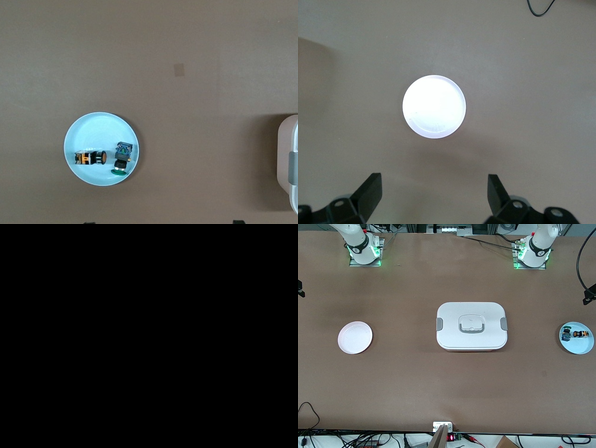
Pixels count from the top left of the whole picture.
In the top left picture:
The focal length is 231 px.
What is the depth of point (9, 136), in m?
0.573
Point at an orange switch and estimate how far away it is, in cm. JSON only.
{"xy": [88, 158], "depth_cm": 54.4}
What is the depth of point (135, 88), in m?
0.561
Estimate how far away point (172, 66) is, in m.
0.555
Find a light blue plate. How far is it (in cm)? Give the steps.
Pixel: (101, 128)
Endpoints: (63, 149), (139, 149)
Size in pixels = 139 - 63 = 76 px
Real size ~ 18.5 cm
Depth = focal length * real size / size in pixels = 231 * 18.5 / 76 = 56.2 cm
